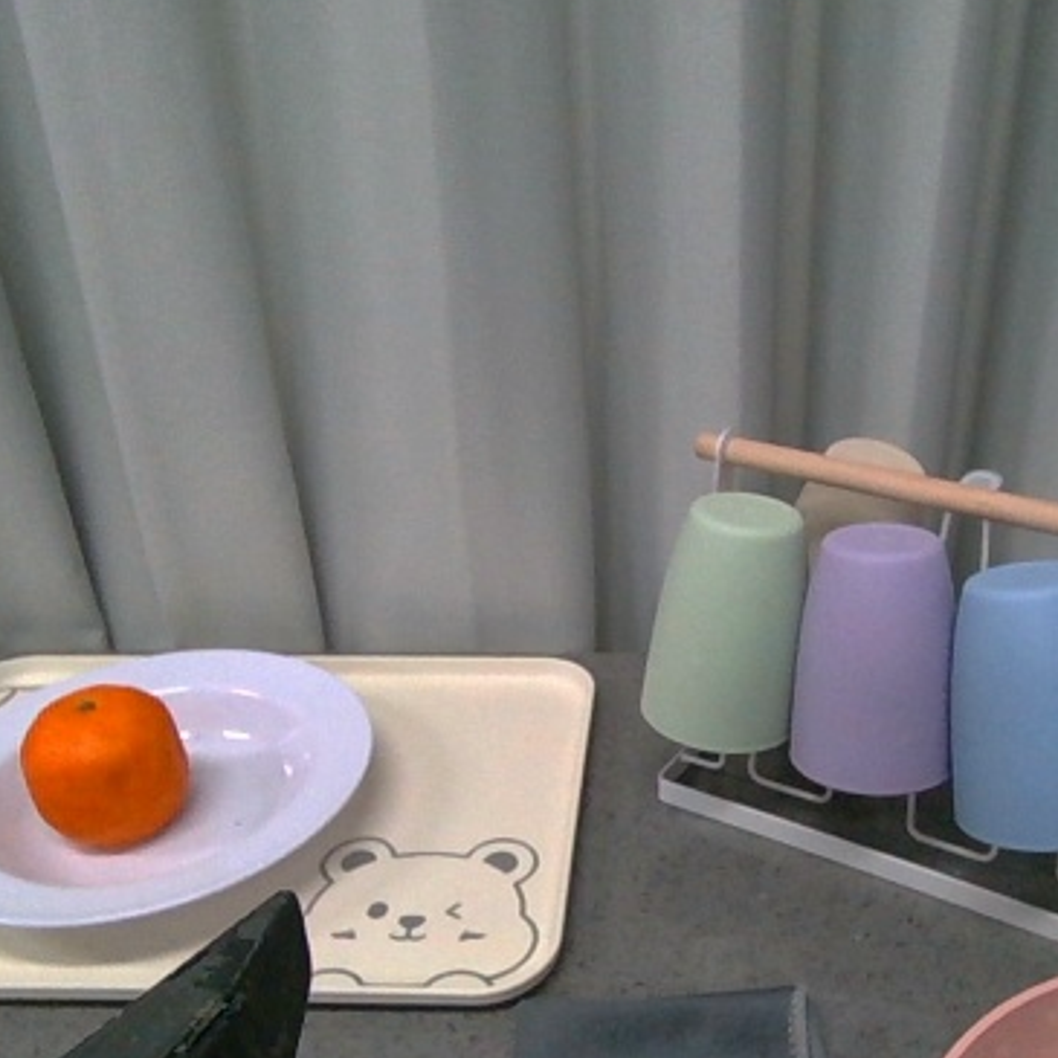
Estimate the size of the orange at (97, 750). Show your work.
True size ≈ 7.9 cm
Opposite edges: (69, 693), (142, 838)
Size in pixels = sqrt((142 - 69)^2 + (838 - 693)^2) = 162 px
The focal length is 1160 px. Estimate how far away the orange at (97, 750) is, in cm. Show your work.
Depth = focal length * true size / size in pixels = 1160 * 7.9 / 162 = 56.6 cm
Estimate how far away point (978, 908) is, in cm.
53.7
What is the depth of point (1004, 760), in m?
0.48
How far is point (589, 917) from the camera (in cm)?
54.0
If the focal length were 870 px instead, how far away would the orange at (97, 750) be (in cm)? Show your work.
Depth = focal length * true size / size in pixels = 870 * 7.9 / 162 = 42.4 cm
